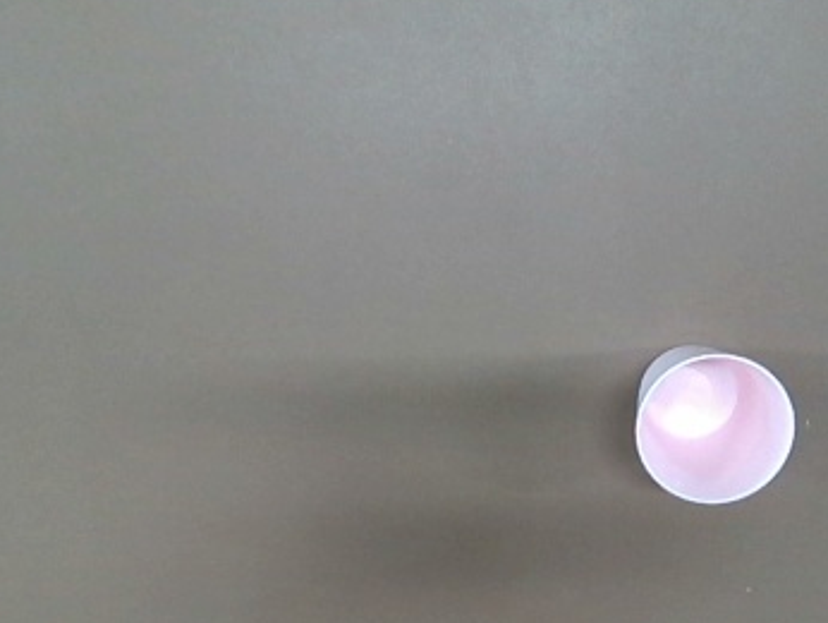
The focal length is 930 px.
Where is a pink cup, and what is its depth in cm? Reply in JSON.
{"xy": [711, 415], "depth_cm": 53.0}
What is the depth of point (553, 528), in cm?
55.6
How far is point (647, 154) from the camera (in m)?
0.505
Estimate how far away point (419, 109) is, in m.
0.507
